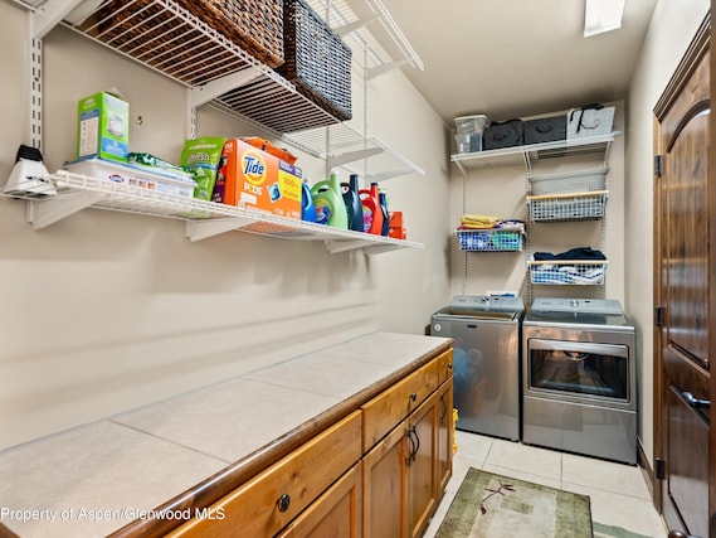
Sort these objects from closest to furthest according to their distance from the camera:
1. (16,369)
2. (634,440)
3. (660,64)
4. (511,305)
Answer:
1. (16,369)
2. (660,64)
3. (634,440)
4. (511,305)

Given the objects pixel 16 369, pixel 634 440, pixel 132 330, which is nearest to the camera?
pixel 16 369

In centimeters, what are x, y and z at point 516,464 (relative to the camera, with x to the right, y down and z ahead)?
(105, 130, 261)

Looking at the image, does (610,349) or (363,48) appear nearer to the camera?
(363,48)

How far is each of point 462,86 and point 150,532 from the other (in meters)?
3.30

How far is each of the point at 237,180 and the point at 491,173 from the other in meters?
3.21

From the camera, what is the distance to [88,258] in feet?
3.31

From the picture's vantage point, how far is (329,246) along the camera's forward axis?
6.58 feet

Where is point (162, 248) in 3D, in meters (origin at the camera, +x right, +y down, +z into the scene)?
(-0.60, -0.06, 1.20)

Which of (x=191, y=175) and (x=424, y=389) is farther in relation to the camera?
(x=424, y=389)

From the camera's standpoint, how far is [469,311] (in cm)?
333

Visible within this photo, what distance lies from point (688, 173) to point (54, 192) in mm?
2142

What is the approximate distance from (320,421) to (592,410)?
2.47 meters

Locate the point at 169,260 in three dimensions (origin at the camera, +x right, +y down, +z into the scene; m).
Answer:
(-0.59, -0.03, 1.22)

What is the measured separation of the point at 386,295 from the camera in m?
2.66

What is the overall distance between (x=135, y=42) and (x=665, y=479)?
2.87m

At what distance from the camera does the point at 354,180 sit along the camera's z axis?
1.82 m

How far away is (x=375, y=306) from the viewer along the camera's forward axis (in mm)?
2506

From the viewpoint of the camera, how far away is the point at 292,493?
909mm

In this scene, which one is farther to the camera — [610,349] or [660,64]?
[610,349]

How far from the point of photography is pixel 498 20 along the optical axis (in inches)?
89.5

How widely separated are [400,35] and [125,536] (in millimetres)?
1896

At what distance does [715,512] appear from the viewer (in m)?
0.60
